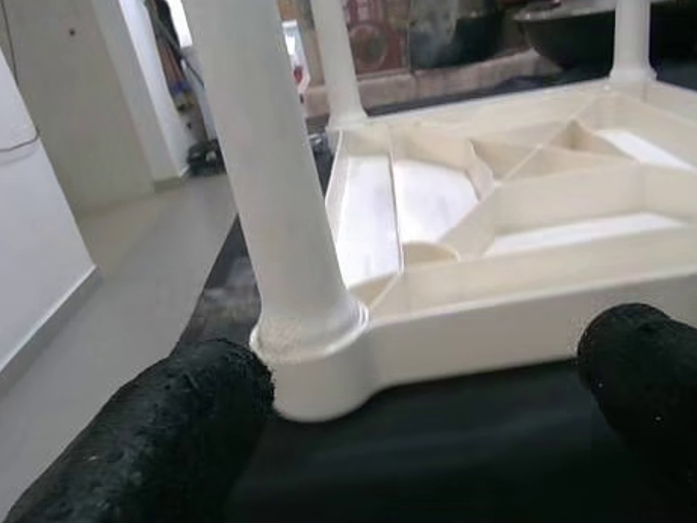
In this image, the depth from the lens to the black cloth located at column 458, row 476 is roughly 21.2 cm.
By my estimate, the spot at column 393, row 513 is 20.7 cm from the camera.
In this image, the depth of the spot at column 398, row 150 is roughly 62.2 cm.
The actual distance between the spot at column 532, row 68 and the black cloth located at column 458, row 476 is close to 115.3 cm.
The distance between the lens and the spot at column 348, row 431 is 24.4 cm.
